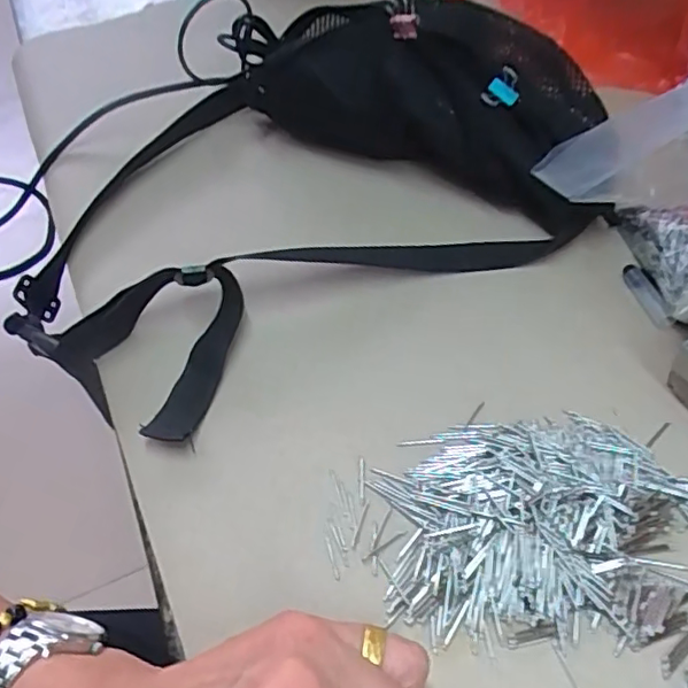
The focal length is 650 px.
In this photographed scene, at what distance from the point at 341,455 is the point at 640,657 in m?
0.147

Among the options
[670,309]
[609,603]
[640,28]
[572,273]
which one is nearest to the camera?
[609,603]

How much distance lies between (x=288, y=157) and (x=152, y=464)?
0.273 metres

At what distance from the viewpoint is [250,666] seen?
0.202 metres

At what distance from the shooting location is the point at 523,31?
0.456 metres

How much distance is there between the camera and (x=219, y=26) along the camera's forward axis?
442mm

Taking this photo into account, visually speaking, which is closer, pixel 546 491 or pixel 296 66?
pixel 546 491

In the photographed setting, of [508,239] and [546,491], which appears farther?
[508,239]

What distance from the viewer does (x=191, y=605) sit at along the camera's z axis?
0.277 metres

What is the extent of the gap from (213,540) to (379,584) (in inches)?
3.01

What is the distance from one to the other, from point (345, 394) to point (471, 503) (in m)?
0.091

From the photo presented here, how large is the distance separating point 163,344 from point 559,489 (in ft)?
0.728

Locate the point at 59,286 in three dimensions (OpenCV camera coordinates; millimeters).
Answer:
(-189, -38, 431)

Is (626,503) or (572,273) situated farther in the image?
(572,273)

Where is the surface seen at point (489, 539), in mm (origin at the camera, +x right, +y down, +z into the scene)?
(62, 83, 280)

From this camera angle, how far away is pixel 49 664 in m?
0.232

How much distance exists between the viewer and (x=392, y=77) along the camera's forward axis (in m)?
0.433

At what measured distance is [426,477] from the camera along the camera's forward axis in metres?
0.306

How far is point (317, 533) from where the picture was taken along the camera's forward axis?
0.292m

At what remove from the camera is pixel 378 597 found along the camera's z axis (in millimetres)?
273

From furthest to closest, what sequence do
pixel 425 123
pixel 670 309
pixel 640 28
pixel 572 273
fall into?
1. pixel 640 28
2. pixel 425 123
3. pixel 572 273
4. pixel 670 309

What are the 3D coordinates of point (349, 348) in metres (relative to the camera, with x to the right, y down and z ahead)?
(0.003, 0.003, 0.374)

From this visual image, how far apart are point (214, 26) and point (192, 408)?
0.270 metres
